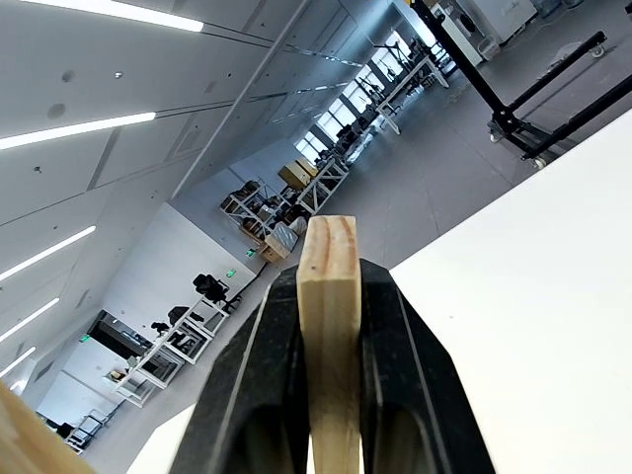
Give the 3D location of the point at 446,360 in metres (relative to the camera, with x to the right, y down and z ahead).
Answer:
(0.023, 0.021, 0.057)

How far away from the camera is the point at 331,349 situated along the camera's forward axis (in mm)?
63

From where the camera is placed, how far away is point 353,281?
0.204 ft

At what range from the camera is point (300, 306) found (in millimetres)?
64

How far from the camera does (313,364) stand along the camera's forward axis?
0.064m

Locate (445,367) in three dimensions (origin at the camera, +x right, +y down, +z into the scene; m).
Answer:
(0.022, 0.022, 0.056)

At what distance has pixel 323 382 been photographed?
0.065m

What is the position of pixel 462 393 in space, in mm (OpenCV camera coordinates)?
(25, 26, 56)

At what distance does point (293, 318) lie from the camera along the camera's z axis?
6.8 centimetres

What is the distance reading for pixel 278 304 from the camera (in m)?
0.071

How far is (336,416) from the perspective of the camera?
0.070m

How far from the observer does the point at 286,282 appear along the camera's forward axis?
0.251ft
